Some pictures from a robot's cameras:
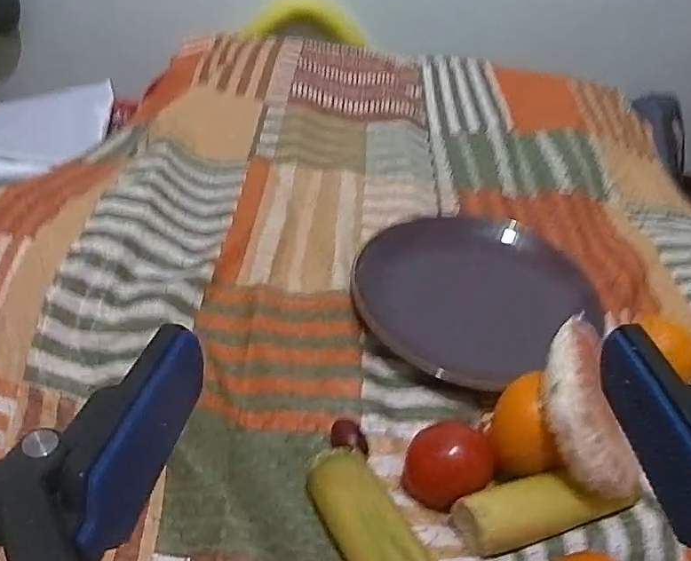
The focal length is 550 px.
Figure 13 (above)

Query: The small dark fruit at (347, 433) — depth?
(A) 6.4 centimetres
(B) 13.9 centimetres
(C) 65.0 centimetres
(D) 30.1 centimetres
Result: D
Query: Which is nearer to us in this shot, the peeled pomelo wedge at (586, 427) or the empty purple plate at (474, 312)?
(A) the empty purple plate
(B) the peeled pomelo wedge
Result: B
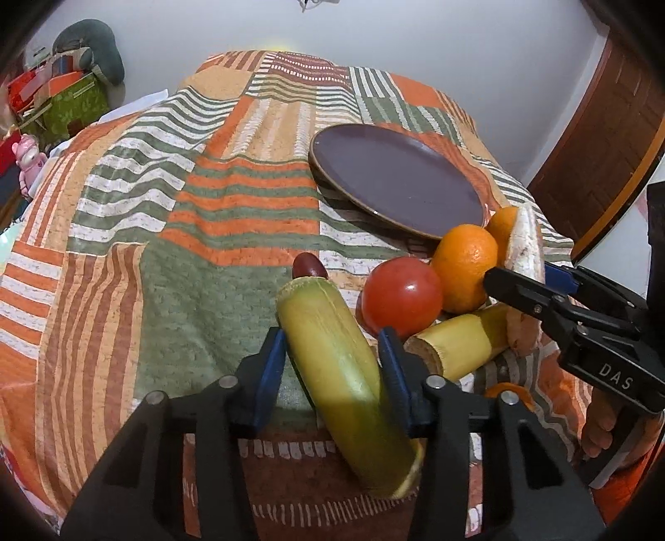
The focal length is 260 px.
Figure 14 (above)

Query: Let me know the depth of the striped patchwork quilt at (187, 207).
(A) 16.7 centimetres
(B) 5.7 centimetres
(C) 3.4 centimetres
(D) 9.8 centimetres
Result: A
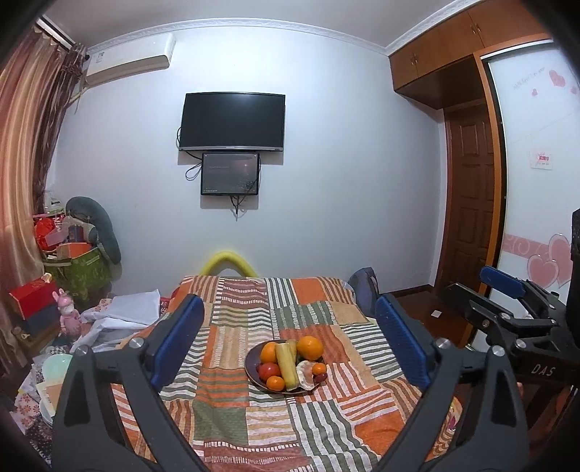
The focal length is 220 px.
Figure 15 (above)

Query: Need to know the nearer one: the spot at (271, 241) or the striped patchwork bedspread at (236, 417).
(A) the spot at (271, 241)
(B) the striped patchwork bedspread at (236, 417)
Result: B
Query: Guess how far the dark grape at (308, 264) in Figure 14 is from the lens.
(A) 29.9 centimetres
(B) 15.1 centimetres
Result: B
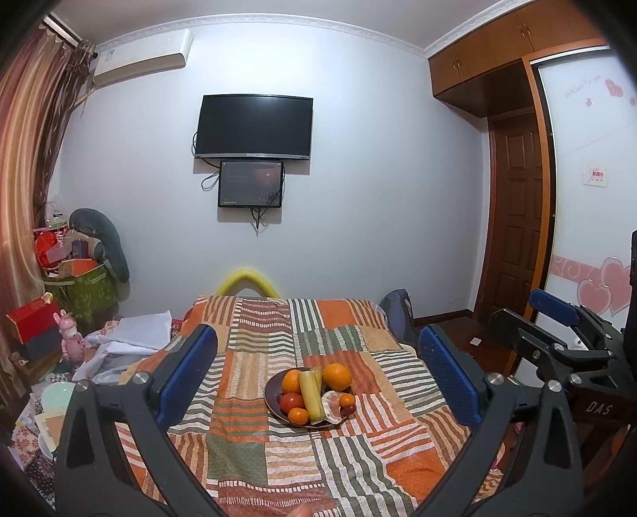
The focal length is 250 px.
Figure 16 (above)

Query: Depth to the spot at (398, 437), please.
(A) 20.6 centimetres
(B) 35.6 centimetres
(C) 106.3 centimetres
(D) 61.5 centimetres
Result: B
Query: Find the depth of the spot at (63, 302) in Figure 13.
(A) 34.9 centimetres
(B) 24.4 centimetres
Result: A
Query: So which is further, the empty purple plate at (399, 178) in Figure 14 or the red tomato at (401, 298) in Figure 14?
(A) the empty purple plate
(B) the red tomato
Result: A
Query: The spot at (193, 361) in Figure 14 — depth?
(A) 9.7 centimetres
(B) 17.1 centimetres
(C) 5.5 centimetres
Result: A
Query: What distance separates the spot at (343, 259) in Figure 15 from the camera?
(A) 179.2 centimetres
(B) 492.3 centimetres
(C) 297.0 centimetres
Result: A
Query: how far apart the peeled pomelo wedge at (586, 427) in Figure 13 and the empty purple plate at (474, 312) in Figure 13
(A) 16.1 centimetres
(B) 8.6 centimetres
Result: A
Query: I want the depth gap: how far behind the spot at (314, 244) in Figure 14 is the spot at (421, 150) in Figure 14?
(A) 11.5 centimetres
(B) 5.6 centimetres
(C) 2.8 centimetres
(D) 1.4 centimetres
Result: A
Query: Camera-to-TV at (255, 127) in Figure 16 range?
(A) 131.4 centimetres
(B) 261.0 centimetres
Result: A
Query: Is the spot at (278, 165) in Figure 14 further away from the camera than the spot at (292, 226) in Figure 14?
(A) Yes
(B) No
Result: A
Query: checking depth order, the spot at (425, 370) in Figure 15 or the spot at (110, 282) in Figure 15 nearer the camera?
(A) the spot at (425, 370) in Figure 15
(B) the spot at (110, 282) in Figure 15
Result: A
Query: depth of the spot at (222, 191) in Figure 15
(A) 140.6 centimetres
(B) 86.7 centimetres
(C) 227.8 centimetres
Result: A
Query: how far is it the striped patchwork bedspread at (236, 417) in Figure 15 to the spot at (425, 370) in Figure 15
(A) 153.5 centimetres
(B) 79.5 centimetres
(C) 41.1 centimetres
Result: C
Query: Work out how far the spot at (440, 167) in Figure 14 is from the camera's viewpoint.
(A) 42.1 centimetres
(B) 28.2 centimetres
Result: B
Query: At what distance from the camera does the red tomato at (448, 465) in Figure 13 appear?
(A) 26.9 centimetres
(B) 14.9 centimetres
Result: A
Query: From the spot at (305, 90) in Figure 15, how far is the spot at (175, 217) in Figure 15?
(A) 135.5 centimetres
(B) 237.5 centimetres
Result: A
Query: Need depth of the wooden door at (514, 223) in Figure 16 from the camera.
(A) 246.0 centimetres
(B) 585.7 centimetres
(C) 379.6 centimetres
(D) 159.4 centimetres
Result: D
